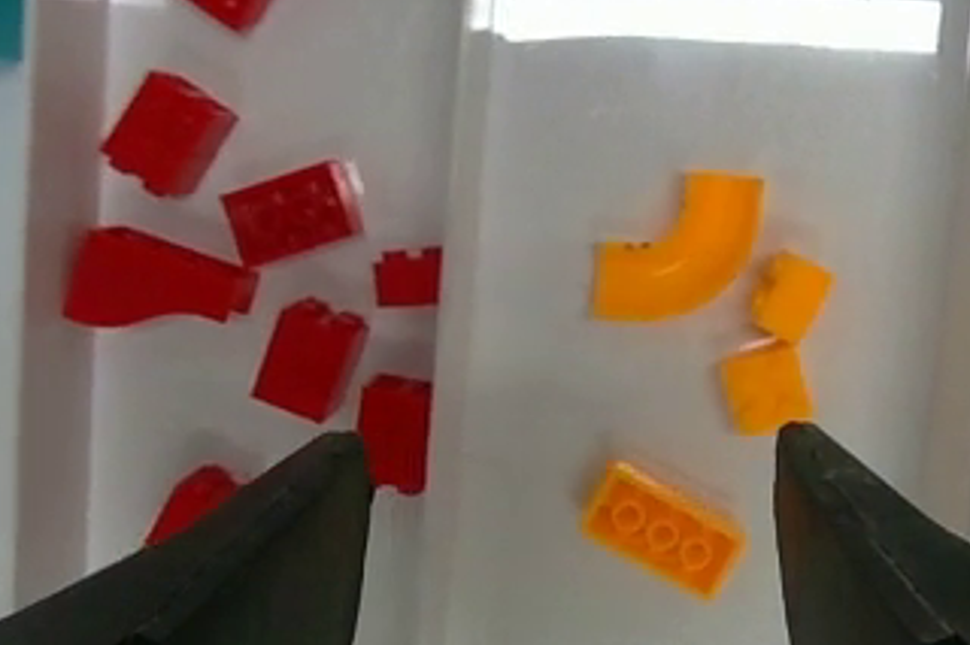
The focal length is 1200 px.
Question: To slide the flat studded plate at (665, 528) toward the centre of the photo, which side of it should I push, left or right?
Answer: Right.

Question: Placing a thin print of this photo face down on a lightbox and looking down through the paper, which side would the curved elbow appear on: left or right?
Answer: Left.

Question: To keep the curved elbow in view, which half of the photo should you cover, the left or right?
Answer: Left.

